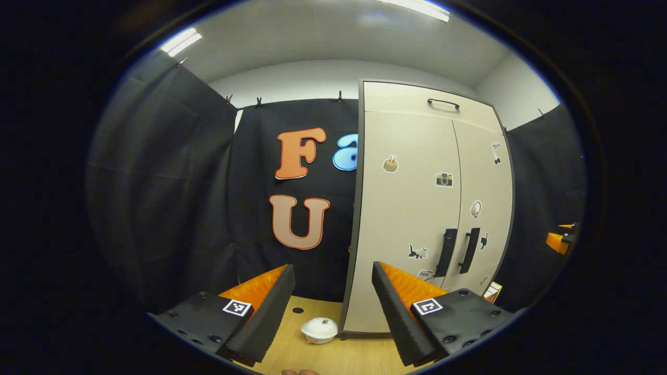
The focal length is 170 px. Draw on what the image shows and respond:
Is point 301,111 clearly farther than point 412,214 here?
Yes

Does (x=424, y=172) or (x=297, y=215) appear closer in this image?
(x=424, y=172)

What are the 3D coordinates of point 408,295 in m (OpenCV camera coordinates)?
(0.049, 0.078, 0.079)

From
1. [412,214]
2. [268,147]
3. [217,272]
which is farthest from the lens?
[268,147]

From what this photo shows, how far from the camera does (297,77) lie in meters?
1.131

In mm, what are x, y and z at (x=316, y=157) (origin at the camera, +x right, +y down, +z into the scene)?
(-95, -212, 932)

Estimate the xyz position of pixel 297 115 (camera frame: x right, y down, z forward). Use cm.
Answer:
(-24.5, -57.5, 101.2)

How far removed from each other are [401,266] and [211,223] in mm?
945

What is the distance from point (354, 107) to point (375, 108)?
0.578m

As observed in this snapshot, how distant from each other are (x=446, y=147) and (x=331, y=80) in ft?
3.835

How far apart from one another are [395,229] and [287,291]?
14.66 inches

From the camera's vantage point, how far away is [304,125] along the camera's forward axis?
0.991 m

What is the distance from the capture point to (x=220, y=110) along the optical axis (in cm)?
87.1

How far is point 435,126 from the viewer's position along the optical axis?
17.71 inches

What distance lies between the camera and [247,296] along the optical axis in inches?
3.02

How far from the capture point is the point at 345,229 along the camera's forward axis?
0.855 metres

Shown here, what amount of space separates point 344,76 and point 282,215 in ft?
4.390

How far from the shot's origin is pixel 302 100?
104.1cm

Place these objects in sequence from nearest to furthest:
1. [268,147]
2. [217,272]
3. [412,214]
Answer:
1. [412,214]
2. [217,272]
3. [268,147]

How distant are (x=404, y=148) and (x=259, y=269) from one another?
107.3cm

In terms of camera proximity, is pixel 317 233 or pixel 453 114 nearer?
pixel 453 114

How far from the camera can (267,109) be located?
3.422 feet

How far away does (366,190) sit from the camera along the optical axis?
0.455m
